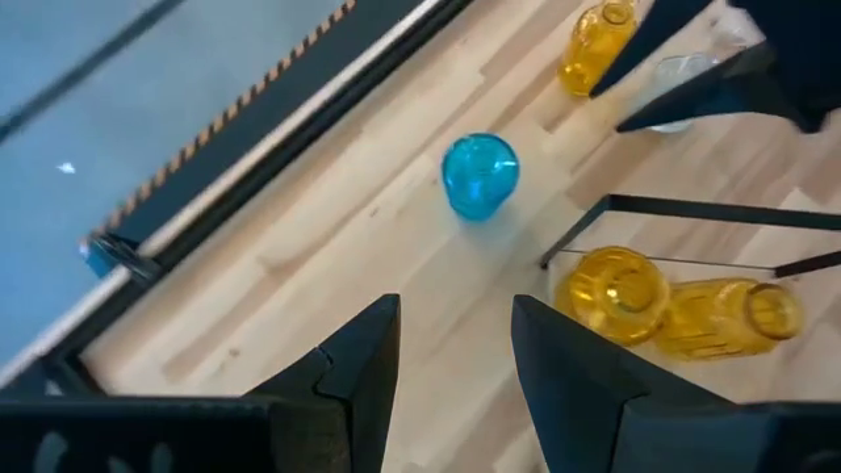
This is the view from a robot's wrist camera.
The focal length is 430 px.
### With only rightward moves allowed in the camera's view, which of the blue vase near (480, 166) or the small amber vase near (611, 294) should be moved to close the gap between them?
the blue vase

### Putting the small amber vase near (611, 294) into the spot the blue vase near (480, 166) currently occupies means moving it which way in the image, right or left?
left

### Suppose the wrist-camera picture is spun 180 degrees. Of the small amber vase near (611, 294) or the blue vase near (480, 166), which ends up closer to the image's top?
the small amber vase

